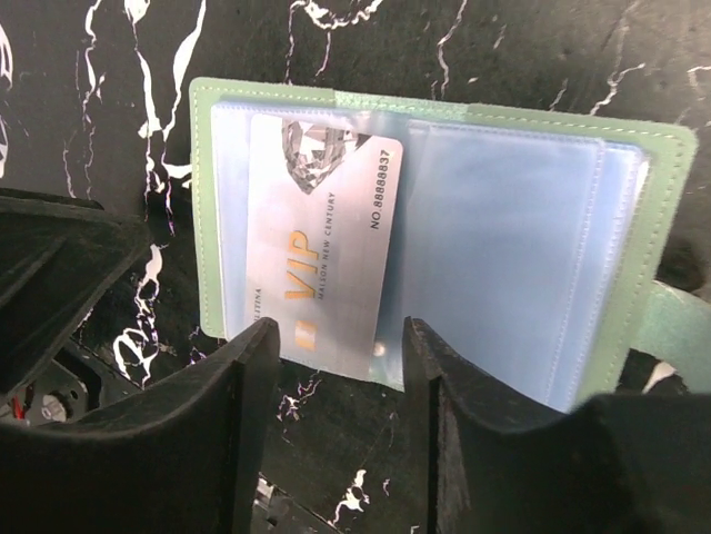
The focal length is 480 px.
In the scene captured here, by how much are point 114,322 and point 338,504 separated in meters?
0.14

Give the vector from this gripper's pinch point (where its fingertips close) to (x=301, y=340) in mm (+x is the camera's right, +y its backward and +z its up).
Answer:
(-15, -32, -9)

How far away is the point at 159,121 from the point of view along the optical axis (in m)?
0.19

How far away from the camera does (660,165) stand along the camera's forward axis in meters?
0.12

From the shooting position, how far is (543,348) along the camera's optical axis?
150 millimetres

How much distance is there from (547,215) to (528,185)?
1.0 cm

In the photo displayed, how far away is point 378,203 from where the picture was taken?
152 millimetres

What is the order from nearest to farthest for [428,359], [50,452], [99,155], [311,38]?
[50,452]
[428,359]
[311,38]
[99,155]

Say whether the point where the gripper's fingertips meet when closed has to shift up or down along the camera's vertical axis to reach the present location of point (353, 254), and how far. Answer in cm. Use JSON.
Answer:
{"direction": "up", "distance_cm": 2.3}

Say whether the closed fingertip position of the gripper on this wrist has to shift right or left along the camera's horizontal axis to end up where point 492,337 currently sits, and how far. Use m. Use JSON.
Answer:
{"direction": "right", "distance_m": 0.050}

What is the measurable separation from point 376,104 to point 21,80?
0.577 ft

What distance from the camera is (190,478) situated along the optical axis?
0.250 feet

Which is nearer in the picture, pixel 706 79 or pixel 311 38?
pixel 706 79

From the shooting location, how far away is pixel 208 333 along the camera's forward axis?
0.21 metres

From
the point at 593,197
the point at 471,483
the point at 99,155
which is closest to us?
the point at 471,483

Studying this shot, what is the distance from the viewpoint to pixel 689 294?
0.13 meters

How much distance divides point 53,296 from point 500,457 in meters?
0.16

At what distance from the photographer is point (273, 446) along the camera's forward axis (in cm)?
22.8

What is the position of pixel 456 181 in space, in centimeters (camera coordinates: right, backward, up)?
(3.0, -14.3, 2.5)

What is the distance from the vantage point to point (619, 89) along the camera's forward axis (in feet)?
0.41

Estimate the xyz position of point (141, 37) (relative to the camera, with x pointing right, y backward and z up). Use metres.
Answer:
(-0.081, -0.183, 0.087)

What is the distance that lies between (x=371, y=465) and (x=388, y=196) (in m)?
0.12

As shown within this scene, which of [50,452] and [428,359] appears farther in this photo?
[428,359]

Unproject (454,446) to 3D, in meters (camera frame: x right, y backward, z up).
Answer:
(0.016, -0.077, -0.029)

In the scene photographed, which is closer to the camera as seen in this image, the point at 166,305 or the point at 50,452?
the point at 50,452

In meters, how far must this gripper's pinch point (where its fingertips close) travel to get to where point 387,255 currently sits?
0.03

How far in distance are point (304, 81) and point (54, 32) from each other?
0.12 metres
